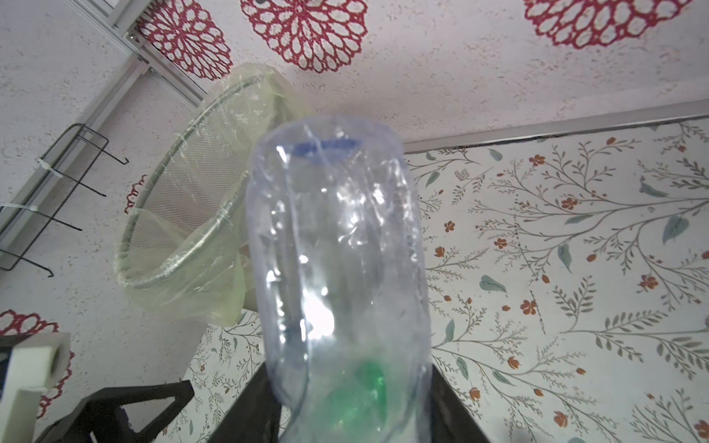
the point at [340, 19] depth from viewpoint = 16.7 inches
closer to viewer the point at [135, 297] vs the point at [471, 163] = the point at [135, 297]
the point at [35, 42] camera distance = 19.0 inches
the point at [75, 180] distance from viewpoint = 19.7 inches
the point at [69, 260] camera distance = 20.8 inches
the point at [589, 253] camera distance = 13.2 inches
